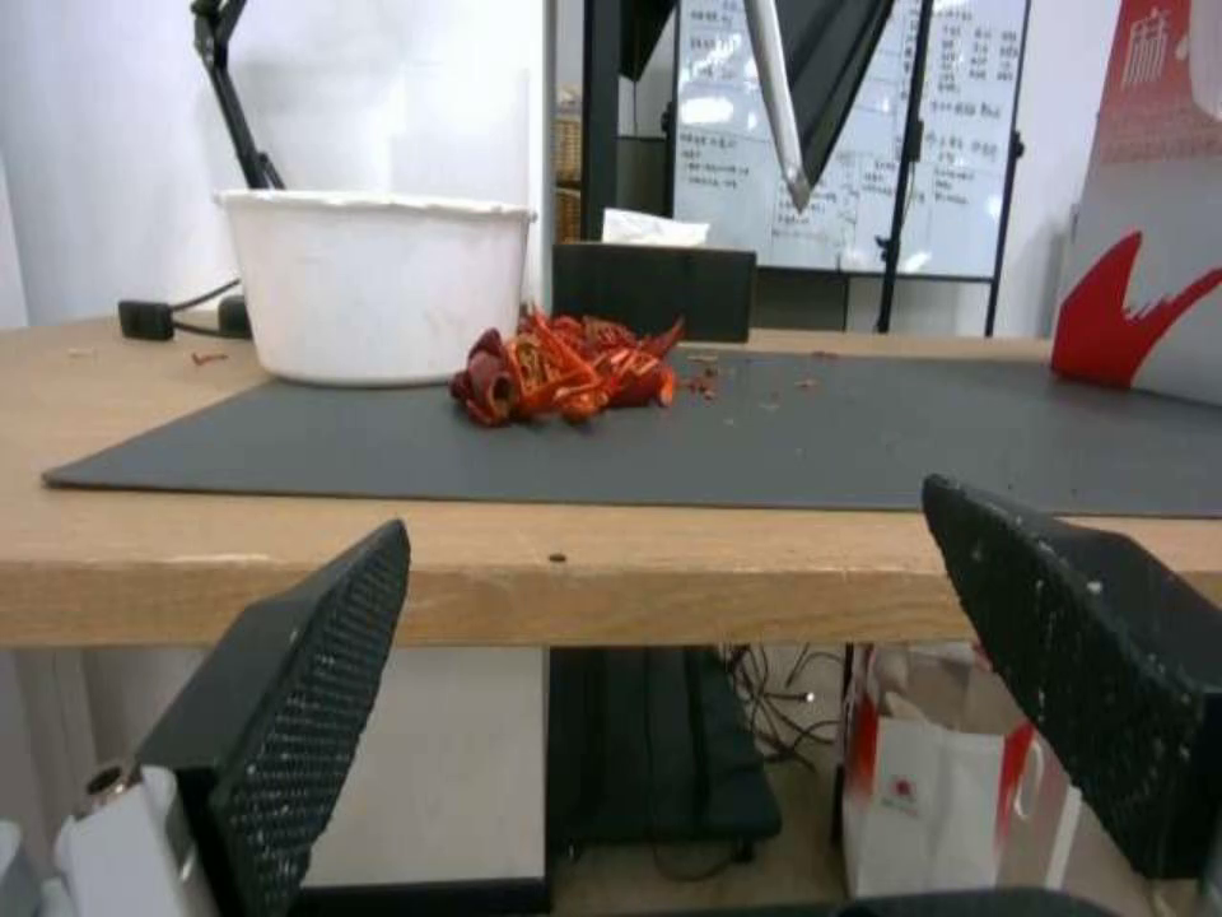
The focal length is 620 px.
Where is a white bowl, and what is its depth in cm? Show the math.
Pixel: (371, 288)
Edges: (243, 286), (519, 294)
Size in the image = sqrt((519 - 243)**2 + (294 - 286)**2) = 276 px
Actual size ~ 17.9 cm
Depth = focal length * actual size / size in the image = 620 * 17.9 / 276 = 40.2 cm
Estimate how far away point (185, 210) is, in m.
0.782
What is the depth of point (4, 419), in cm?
31.5
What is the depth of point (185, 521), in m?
0.214
